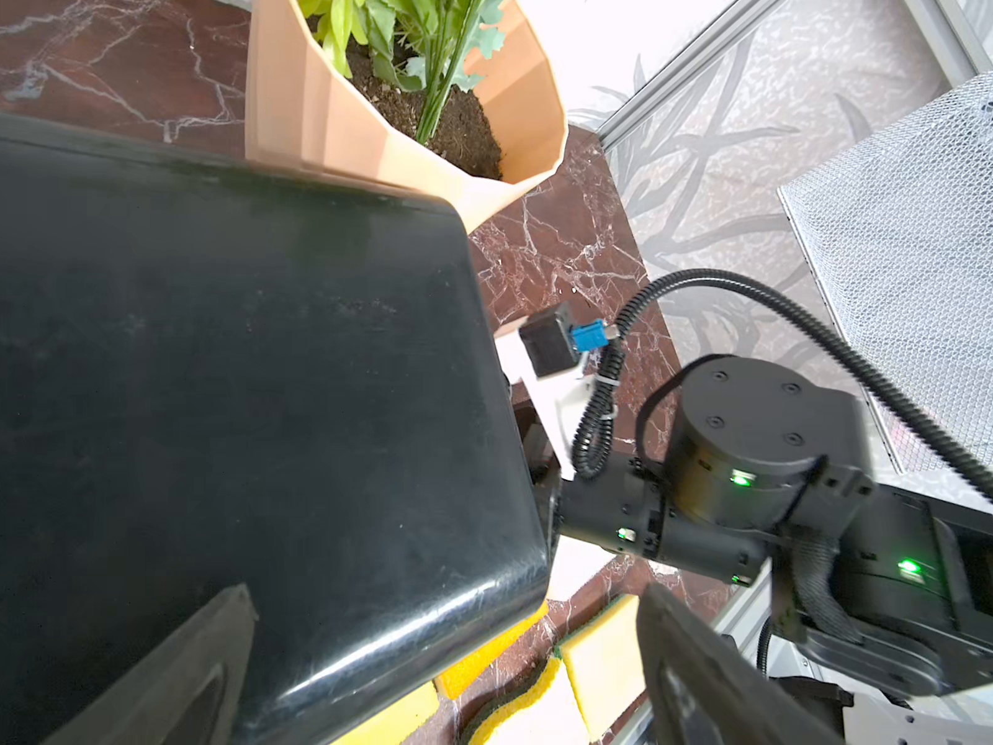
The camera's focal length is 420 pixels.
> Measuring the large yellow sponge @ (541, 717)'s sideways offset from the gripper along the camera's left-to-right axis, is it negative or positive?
Positive
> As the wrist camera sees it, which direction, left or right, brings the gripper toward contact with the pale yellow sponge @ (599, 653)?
Right
